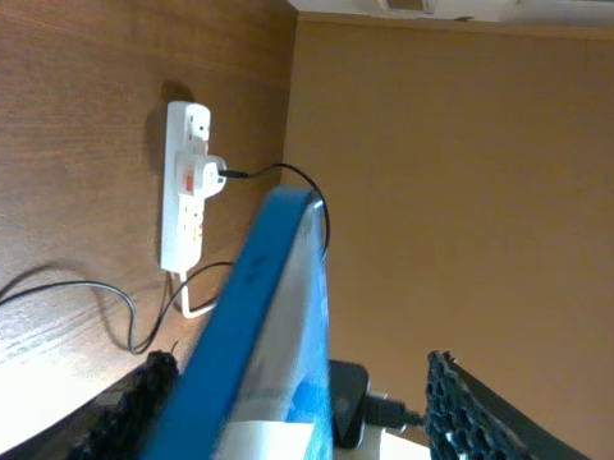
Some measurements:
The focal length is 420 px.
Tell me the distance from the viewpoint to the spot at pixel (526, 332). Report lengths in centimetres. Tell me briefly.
76.5 centimeters from the camera.

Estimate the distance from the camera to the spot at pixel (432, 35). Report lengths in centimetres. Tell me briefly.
Estimated at 74.7 centimeters.

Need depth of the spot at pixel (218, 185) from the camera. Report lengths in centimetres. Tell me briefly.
I'd estimate 50.2 centimeters.

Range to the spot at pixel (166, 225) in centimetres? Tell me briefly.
The spot at pixel (166, 225) sits about 50.8 centimeters away.

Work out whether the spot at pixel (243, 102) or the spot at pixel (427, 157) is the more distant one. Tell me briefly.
Farther: the spot at pixel (427, 157)

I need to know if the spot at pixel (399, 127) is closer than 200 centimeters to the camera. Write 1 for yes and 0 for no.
1

